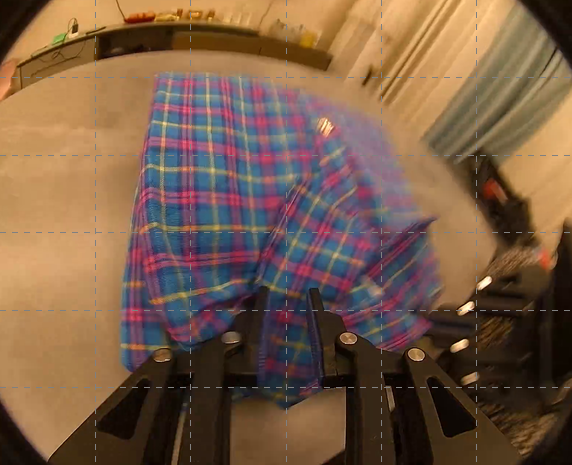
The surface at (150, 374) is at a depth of 4.8 centimetres.
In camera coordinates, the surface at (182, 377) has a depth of 5.4 centimetres.
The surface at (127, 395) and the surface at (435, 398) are 9.0 centimetres apart.
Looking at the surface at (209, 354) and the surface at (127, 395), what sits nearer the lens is the surface at (127, 395).
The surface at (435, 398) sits 4.3 centimetres from the camera.
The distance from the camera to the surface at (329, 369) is 5.9 centimetres.
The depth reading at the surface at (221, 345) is 6.5 centimetres.
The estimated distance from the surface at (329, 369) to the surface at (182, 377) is 4.5 centimetres.
